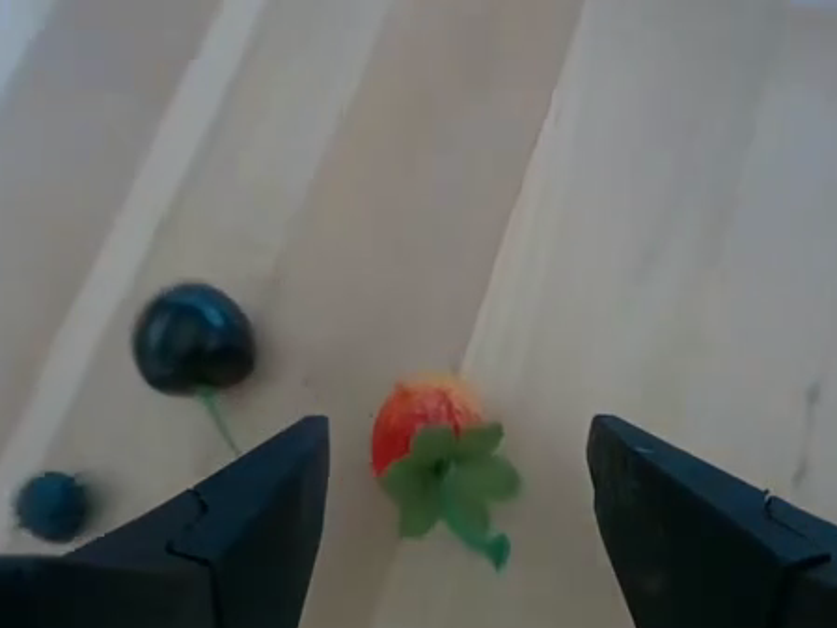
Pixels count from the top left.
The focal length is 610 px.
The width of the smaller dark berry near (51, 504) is 1.5 centimeters.
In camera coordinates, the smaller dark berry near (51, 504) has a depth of 12.2 centimeters.
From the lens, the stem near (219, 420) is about 13.1 centimeters away.
